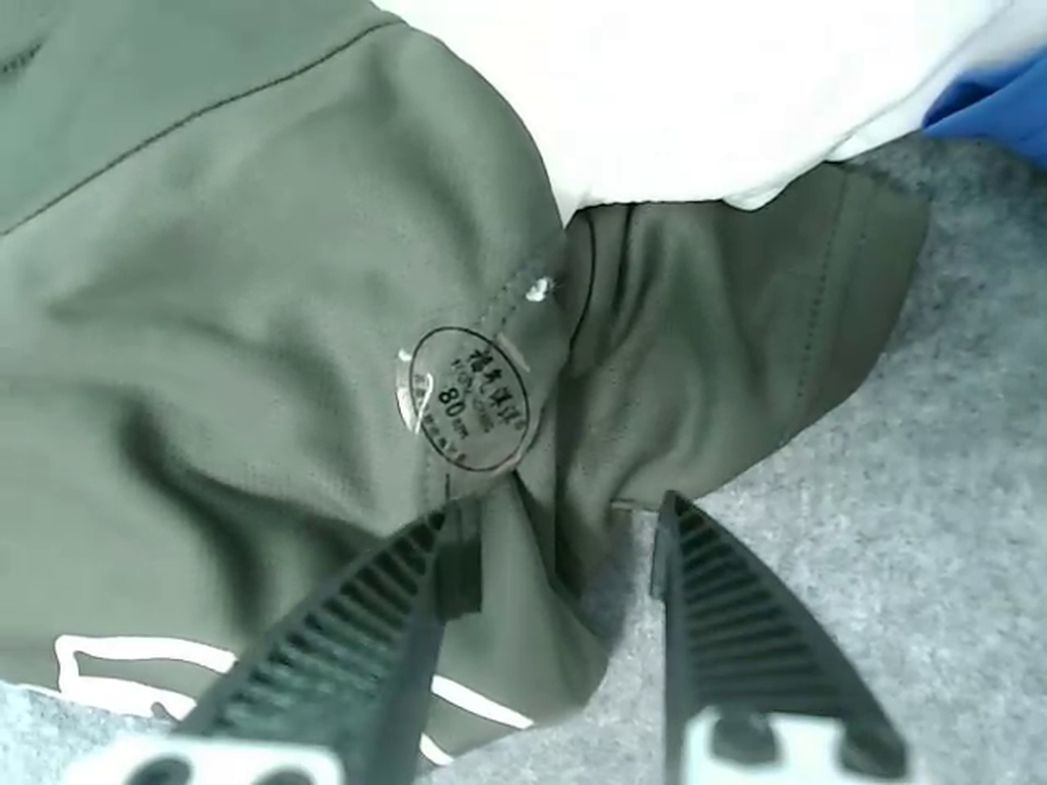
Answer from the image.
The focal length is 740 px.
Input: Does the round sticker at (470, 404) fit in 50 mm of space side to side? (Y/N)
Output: Y
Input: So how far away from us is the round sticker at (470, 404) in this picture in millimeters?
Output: 144 mm
